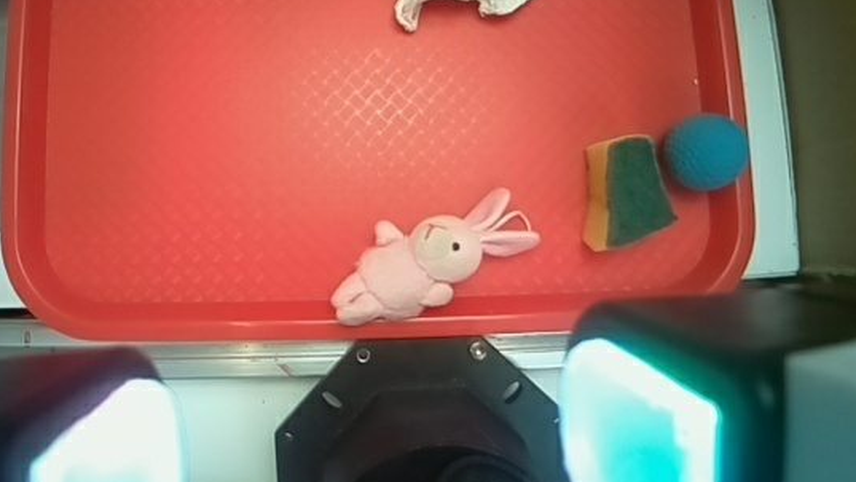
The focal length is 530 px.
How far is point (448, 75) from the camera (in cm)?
29.5
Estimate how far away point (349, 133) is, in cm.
29.2
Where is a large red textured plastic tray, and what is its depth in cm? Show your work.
Pixel: (179, 42)
Edge pixels: (6, 82), (736, 59)
Span in the image = sqrt((736 - 6)^2 + (82 - 59)^2) = 730 px
Actual span: about 40.4 cm
Depth = focal length * actual span / span in the image = 530 * 40.4 / 730 = 29.3 cm
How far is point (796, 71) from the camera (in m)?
0.295
